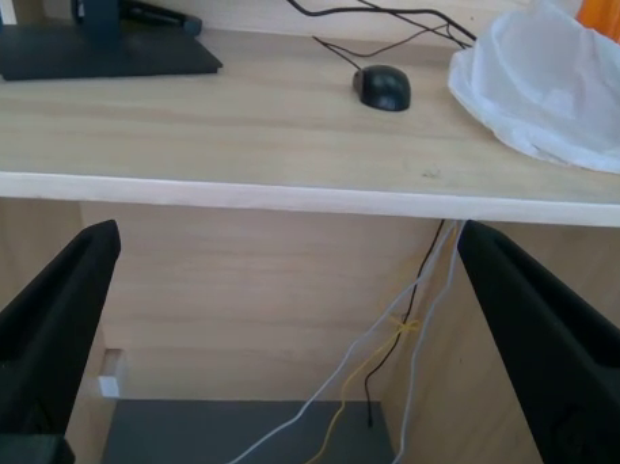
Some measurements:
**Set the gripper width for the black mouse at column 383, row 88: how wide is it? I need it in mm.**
about 57 millimeters

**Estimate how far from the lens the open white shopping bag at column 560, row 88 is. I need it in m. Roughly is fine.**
about 0.35 meters

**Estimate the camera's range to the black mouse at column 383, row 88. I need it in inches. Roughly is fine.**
about 17 inches

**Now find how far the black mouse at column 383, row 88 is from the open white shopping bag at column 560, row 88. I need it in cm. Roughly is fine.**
about 15 centimeters

